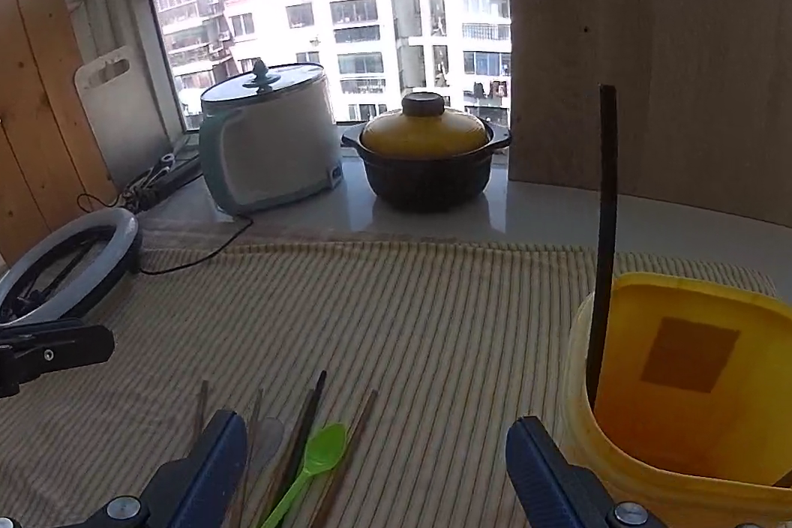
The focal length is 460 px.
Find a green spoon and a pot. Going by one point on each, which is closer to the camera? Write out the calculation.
Green spoon: at (324, 448), depth ≈ 29.8 cm
Pot: at (428, 154), depth ≈ 47.5 cm
Compare the depths: 29.8 < 47.5
Closer: green spoon
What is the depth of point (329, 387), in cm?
34.5
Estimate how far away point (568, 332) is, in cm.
35.6
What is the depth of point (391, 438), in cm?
30.5
